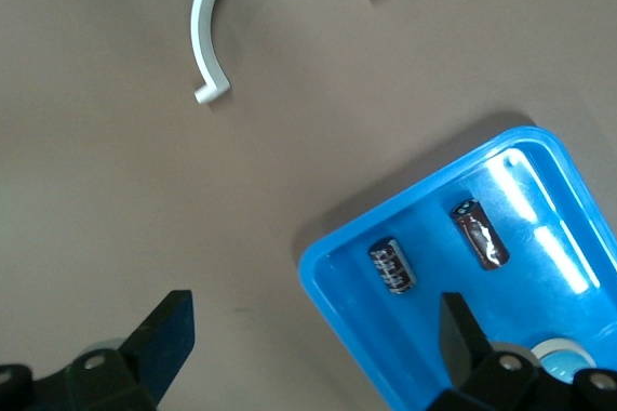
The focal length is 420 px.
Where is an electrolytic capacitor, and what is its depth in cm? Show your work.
Position in the image: (470, 216)
Opposite edges: (461, 204), (501, 265)
Size in pixels = sqrt((501 - 461)^2 + (265 - 204)^2) = 73 px
Physical size ≈ 6.5 cm
Depth = focal length * physical size / size in pixels = 420 * 6.5 / 73 = 37.4 cm
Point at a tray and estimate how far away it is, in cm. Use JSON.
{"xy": [568, 283], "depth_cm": 40.5}
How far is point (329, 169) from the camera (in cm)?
40.0
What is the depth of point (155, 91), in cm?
39.7
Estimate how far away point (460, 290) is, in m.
0.416
